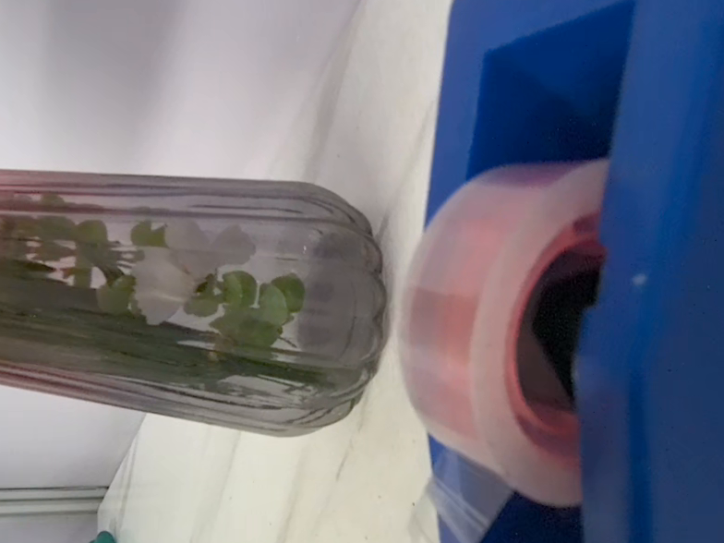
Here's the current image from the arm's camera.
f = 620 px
- How far into the scene is the purple vase @ 4,295, counting from the camera?
Options: 19.8 centimetres | 10.9 centimetres
- 19.8 centimetres
- How far into the scene is the tape roll @ 484,342, counting from the camera?
Options: 14.0 centimetres | 8.5 centimetres
- 8.5 centimetres
- How far into the scene is the surface at 163,247, counting from the camera?
Options: 40.9 centimetres | 21.5 centimetres
- 21.5 centimetres
- How far into the scene is the surface at 452,221, counting from the camera?
Options: 16.6 centimetres | 3.0 centimetres | 9.3 centimetres | 5.2 centimetres
- 9.3 centimetres
